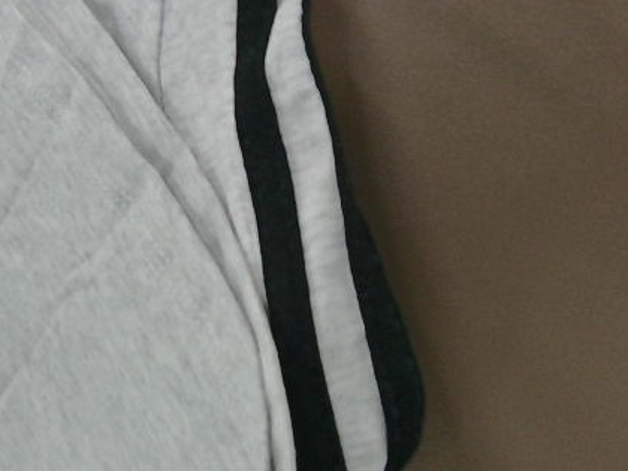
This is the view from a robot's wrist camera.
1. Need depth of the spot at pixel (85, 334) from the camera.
22.4cm
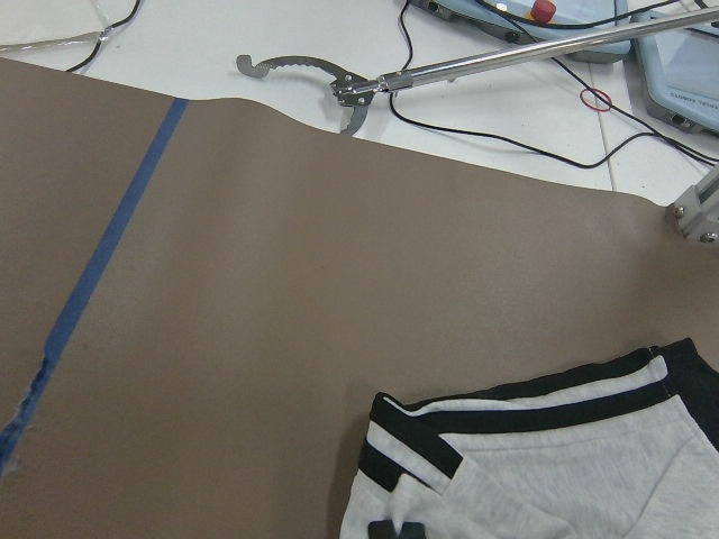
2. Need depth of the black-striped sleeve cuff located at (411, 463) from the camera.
23.8cm
